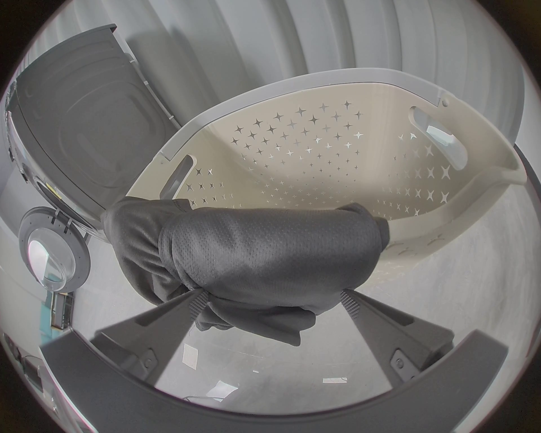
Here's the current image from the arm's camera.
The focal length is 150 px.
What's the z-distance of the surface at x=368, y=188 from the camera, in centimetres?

approx. 30.2 centimetres

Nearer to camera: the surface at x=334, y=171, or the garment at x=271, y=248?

the garment at x=271, y=248

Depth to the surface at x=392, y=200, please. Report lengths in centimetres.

approx. 23.1 centimetres

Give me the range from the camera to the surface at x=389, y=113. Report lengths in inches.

approx. 6.4 inches

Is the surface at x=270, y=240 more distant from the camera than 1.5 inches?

yes

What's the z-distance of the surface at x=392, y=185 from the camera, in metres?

approx. 0.222 metres

